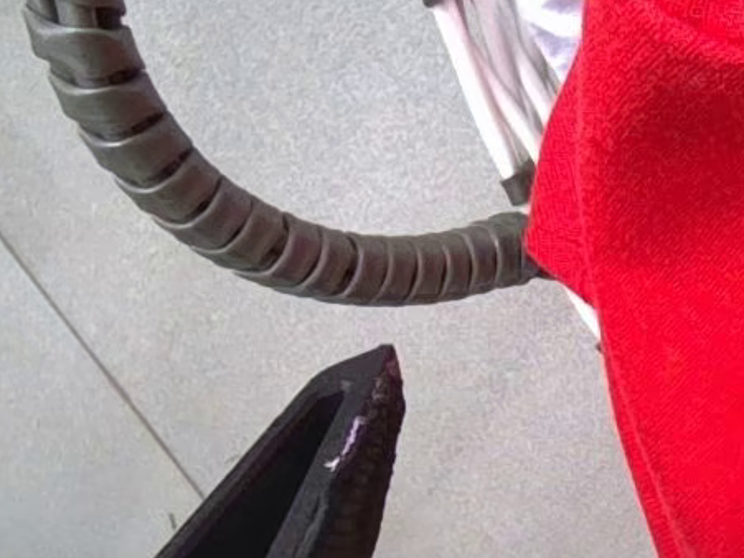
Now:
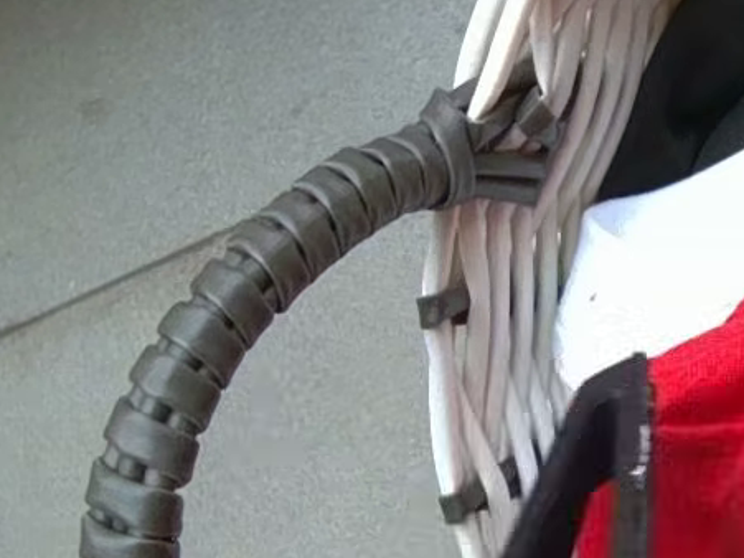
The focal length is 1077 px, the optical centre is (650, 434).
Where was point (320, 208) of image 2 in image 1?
out of view
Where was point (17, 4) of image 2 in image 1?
out of view
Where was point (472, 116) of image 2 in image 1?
out of view
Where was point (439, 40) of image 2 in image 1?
out of view
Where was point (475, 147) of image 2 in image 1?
out of view
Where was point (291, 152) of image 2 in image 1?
out of view
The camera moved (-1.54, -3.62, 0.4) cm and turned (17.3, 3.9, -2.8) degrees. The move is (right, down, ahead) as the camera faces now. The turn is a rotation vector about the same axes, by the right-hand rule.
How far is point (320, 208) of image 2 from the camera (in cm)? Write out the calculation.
In image 1: out of view, so can't triangulate
Estimated depth ≈ 16.1 cm
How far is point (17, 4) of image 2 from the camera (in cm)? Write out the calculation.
In image 1: out of view, so can't triangulate
Estimated depth ≈ 54.6 cm
